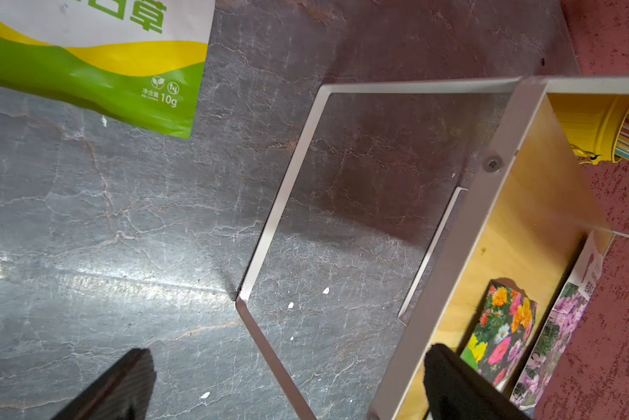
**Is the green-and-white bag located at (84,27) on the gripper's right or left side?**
left

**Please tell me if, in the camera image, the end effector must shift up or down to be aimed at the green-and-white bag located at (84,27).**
up

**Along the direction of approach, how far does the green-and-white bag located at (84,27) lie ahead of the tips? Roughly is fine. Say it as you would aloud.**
twelve centimetres

